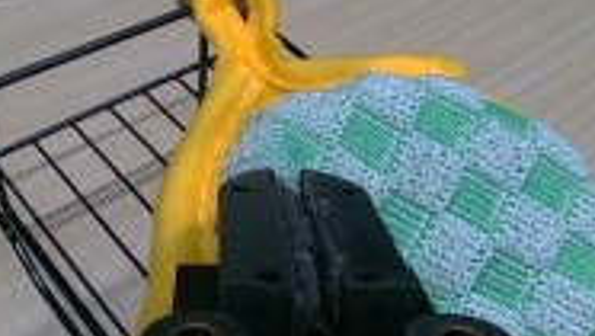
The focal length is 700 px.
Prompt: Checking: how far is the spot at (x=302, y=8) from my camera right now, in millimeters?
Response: 410 millimeters

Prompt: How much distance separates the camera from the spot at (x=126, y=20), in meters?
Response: 0.383 meters

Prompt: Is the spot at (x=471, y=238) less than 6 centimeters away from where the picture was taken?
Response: no

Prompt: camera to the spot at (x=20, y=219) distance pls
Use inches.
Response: 11.0 inches

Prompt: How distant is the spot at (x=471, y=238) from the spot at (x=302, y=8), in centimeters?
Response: 29.9 centimeters

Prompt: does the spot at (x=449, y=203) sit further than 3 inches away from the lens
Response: yes

